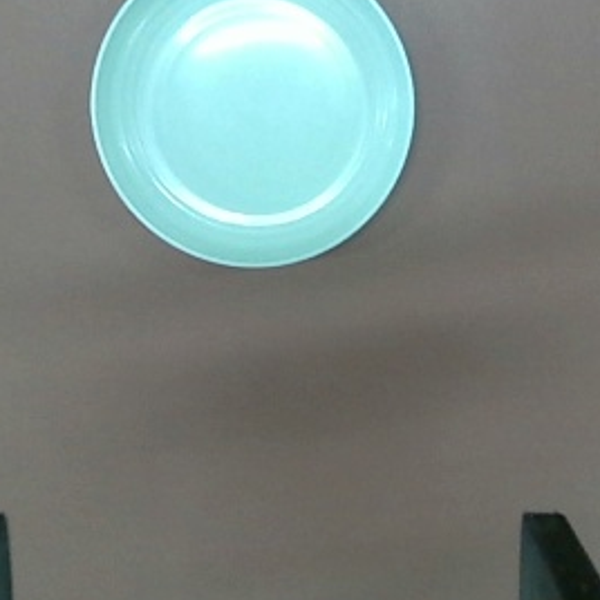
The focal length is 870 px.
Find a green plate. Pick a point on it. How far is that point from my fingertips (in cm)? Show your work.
Where the fingertips would meet: pixel (268, 532), depth ≈ 16.4 cm
Green plate: pixel (254, 92), depth ≈ 54.6 cm
Forward = object depth − fingertip depth = 54.6 − 16.4 = 38.2 cm
Right of the fingertips ≈ -3.3 cm
Down from the fingertips ≈ -13.2 cm
Distance = √(forward² + right² + down²) = √(38.2² + (-3.3)² + (-13.2)²) = 40.6 cm
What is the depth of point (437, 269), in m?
0.569
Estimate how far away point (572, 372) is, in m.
0.579
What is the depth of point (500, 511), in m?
0.594
